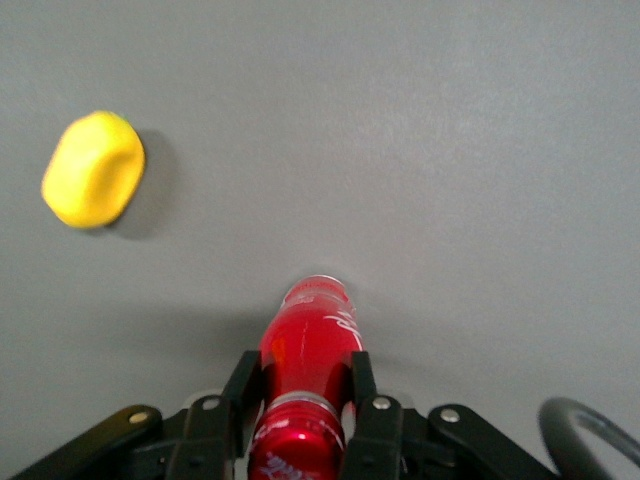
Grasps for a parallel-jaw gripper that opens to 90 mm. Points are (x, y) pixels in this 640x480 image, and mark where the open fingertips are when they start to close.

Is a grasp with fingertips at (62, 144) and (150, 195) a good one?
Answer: Yes

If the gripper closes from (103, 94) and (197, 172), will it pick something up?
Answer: No

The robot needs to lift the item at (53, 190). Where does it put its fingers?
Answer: [[83, 232], [110, 109]]

